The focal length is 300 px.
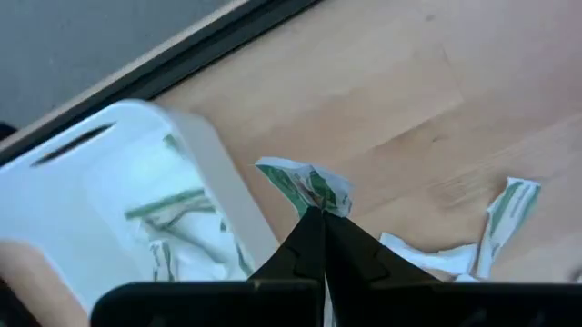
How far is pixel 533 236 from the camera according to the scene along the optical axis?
0.778 feet

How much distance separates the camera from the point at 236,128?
226mm

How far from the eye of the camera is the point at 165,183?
0.23m

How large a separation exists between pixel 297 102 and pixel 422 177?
113mm

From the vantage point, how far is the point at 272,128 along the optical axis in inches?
8.84

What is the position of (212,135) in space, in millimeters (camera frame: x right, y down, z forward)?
(-59, -23, 216)

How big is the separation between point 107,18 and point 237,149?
13.1 centimetres

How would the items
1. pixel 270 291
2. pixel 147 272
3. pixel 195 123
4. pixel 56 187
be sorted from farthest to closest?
pixel 147 272 → pixel 56 187 → pixel 195 123 → pixel 270 291

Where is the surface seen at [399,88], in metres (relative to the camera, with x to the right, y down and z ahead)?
(0.077, -0.057, 0.213)

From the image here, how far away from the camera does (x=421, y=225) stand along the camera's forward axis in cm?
23.9

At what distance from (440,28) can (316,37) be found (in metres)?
0.09

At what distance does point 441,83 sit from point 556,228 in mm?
154

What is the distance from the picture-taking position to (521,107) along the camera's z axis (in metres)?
0.21

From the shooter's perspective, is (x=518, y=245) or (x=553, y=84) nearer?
(x=553, y=84)

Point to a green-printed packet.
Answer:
[309, 189]

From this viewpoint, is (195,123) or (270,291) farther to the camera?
(195,123)

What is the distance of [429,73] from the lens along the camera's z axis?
20.9 cm

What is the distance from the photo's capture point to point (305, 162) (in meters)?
0.23
